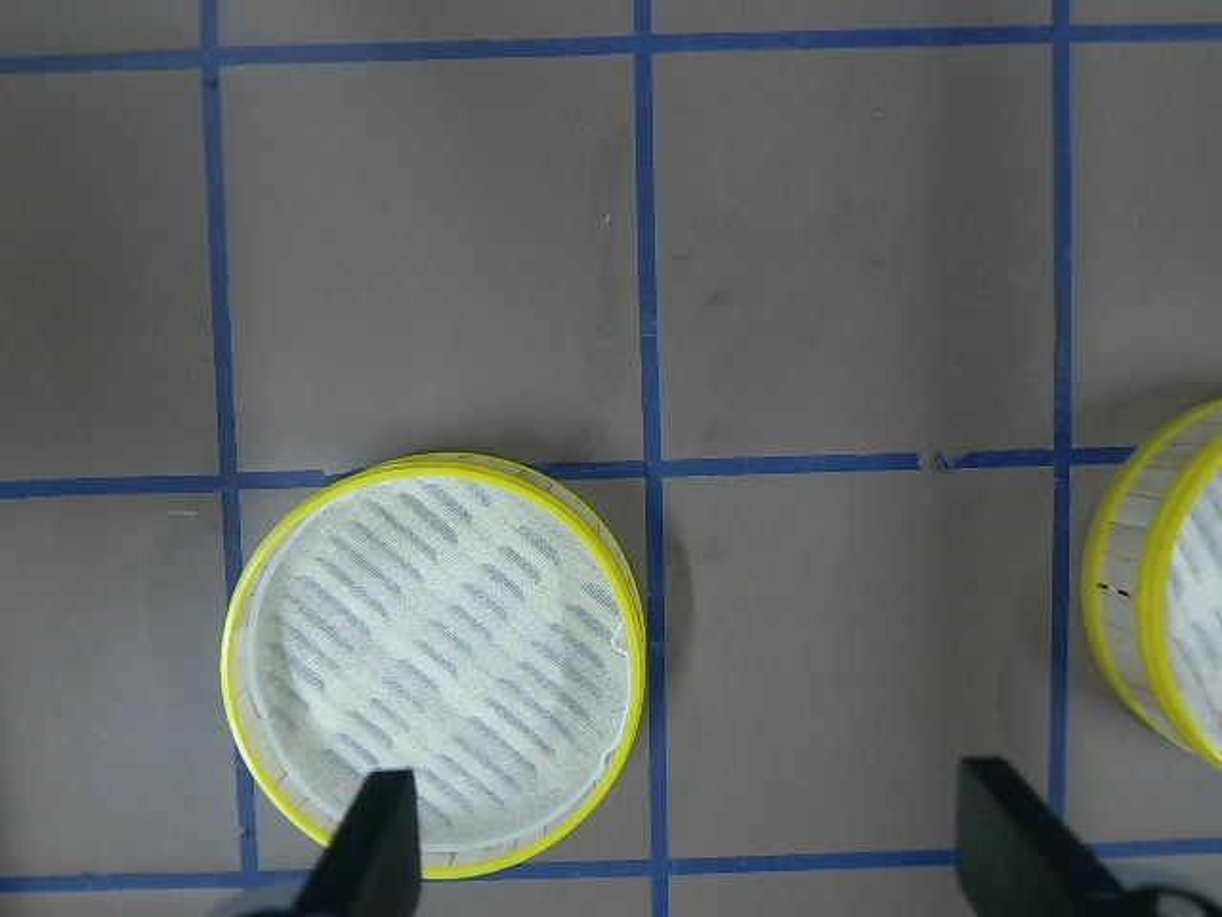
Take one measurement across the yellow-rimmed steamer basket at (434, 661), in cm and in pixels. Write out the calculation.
True span ~ 22.0 cm
Edge pixels: (234, 596), (638, 723)
Span in the image = sqrt((638 - 234)**2 + (723 - 596)**2) = 423 px
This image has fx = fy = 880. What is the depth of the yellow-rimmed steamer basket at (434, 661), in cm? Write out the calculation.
Distance = focal length * true span / span in the image = 880 * 22.0 / 423 = 45.8 cm
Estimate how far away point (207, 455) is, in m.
0.509
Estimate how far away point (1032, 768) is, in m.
0.529
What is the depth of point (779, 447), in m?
0.513
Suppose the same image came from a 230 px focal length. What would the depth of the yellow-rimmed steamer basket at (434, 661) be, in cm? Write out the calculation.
Distance = focal length * true span / span in the image = 230 * 22.0 / 423 = 12.0 cm
